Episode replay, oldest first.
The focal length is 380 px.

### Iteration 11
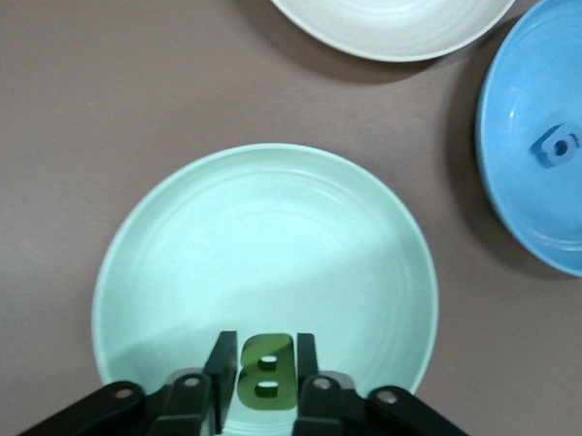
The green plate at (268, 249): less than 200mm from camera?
nope
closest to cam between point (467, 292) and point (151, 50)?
point (151, 50)
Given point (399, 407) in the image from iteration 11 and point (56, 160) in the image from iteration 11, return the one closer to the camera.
point (399, 407) in the image from iteration 11

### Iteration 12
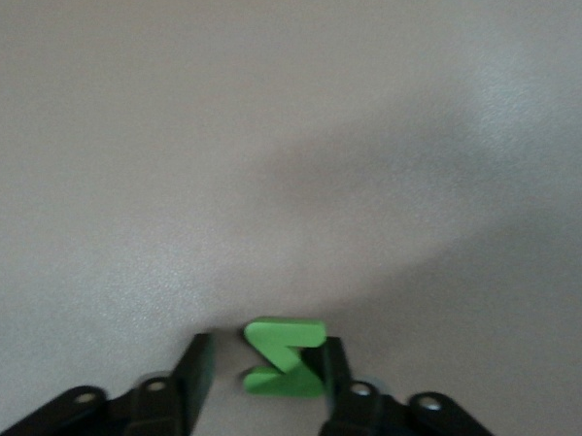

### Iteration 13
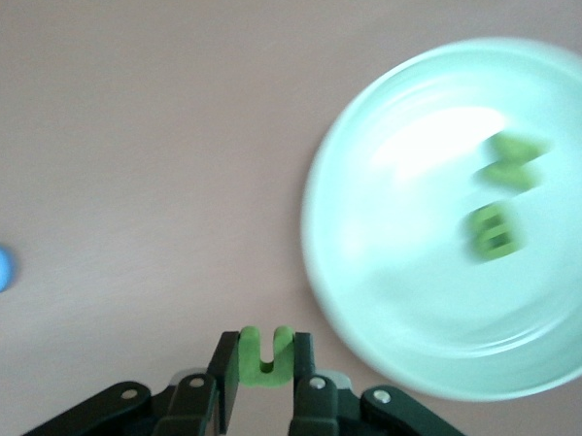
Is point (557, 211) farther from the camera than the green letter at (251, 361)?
yep
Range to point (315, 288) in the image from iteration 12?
roughly 160mm
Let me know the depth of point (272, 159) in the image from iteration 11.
roughly 222mm
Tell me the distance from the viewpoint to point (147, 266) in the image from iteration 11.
roughly 219mm
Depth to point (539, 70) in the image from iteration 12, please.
roughly 160mm
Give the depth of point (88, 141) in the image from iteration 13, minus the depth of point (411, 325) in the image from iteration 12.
74mm
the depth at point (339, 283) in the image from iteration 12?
roughly 159mm
